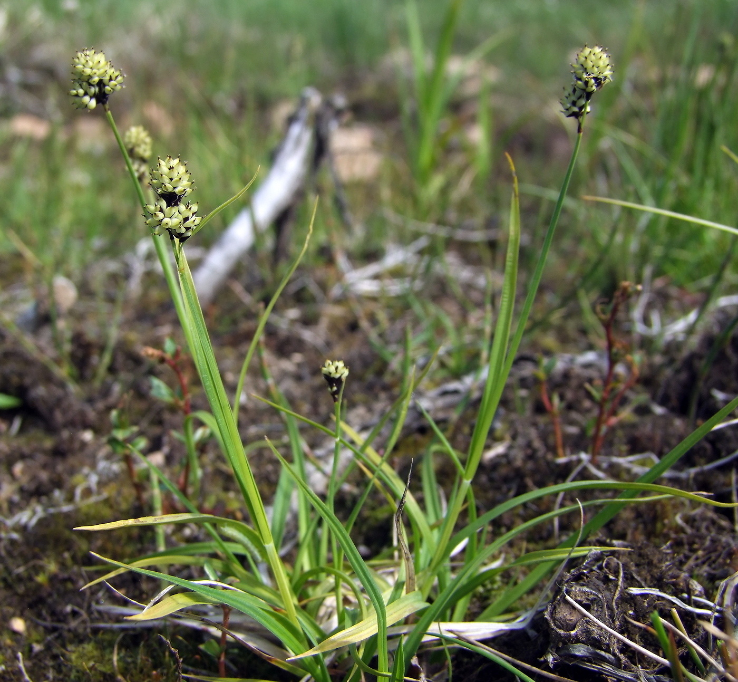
Question: Figure out the length of the flowering stem at (330,505). (in cm) Roughly is fine.
Answer: 6 cm.

Question: So how long's the reddish seedling stem at (612,363)? (in cm) Roughly is fine.
Answer: 5 cm.

Question: Determine the length of the slender green stem at (230,426). (in cm) Roughly is fine.
Answer: 9 cm.

Question: What's the distance from my viewpoint to the flowering stem at (330,505)? (in cm) Roughly is fine.
Answer: 19 cm.

Question: What's the straight distance from the flowering stem at (330,505) over to the slender green stem at (230,426)? (in cm) Roughly is fine.
Answer: 3 cm.

